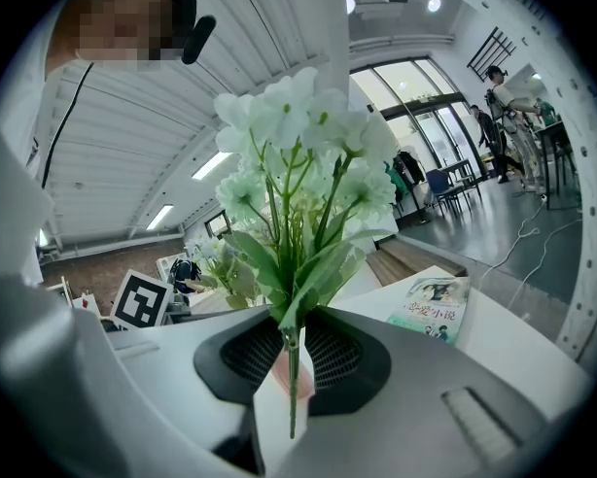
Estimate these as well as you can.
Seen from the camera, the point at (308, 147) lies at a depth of 85 mm.
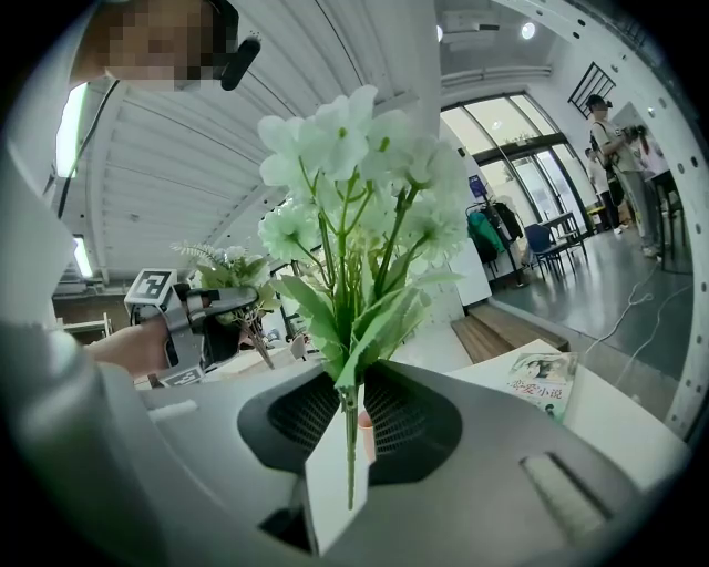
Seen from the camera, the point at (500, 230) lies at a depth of 2219 mm.
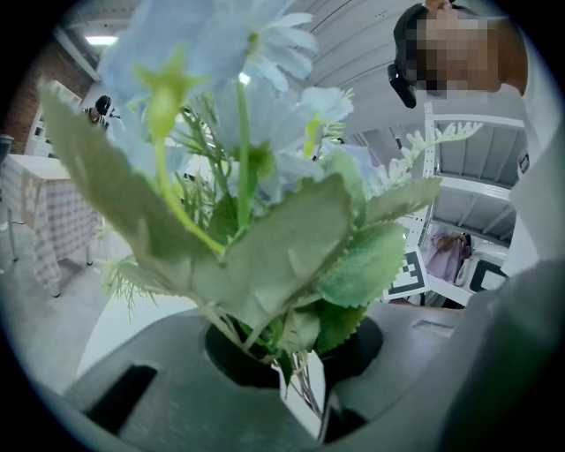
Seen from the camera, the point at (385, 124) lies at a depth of 1307 mm.
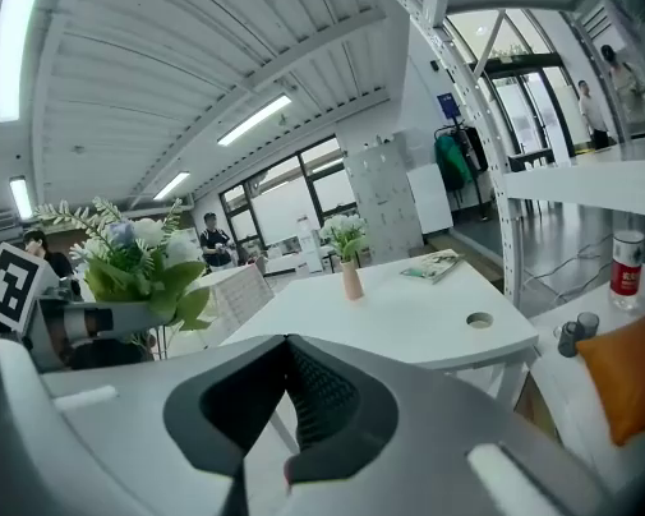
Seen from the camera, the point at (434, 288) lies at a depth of 556 mm.
